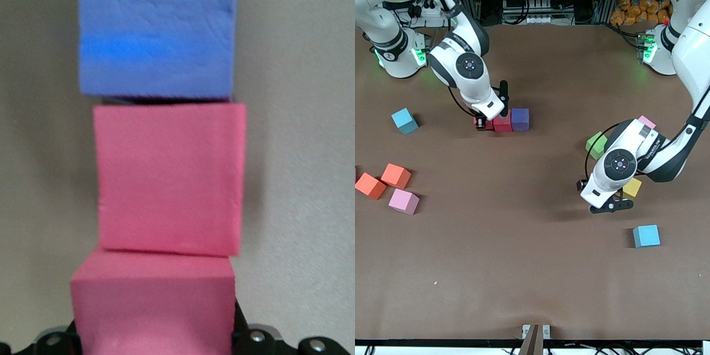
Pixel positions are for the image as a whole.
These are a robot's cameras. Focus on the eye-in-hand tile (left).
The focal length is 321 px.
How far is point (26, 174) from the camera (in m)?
0.195
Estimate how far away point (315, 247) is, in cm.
18.0
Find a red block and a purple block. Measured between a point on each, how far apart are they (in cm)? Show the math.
Red block: at (153, 315), depth: about 11.6 cm
Purple block: at (158, 38), depth: about 10.7 cm
Difference across the image: about 9.6 cm
Depth difference = 11.6 - 10.7 = 0.9 cm
Distance = sqrt(difference across the image^2 + depth difference^2) = sqrt(9.6^2 + 0.9^2) = 9.6 cm
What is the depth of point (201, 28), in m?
0.105
